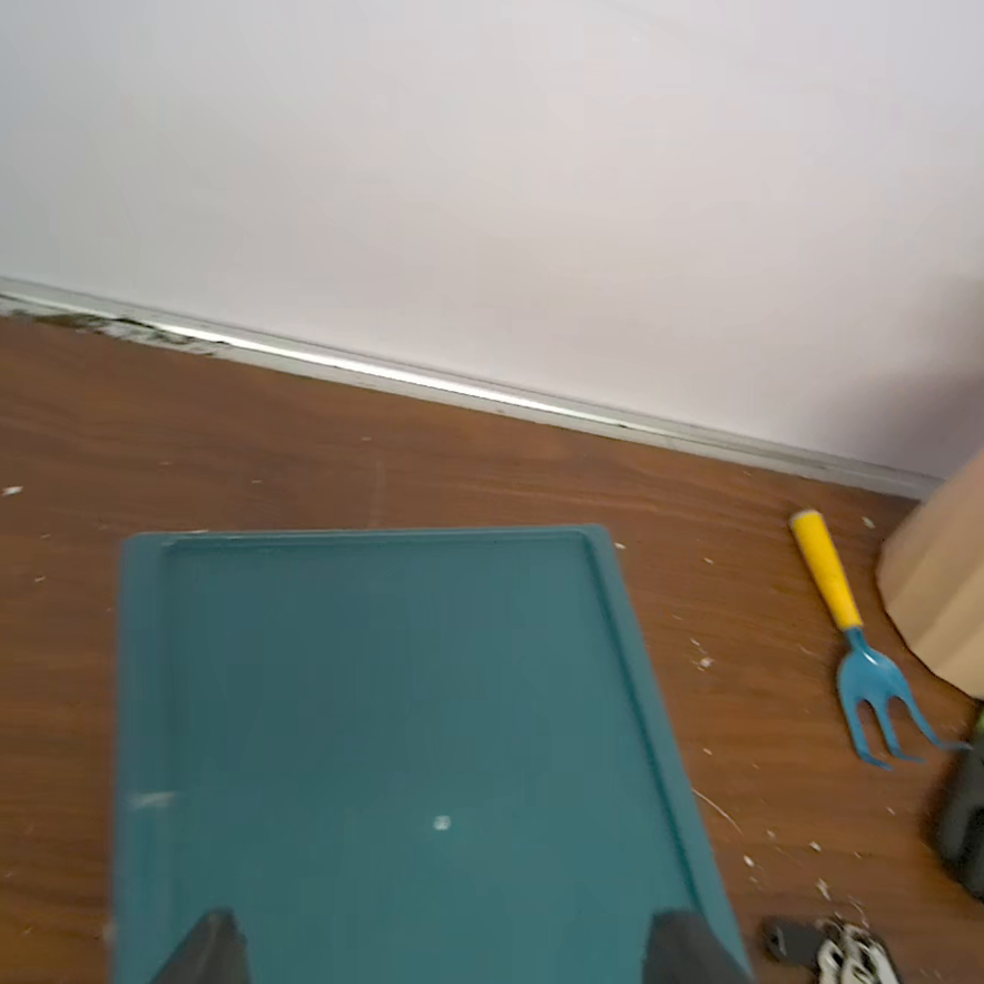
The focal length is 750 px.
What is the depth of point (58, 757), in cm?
41.2
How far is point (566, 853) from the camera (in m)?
0.240
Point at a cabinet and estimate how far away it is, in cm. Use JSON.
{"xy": [389, 698], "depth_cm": 24.7}
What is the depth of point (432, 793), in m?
0.236
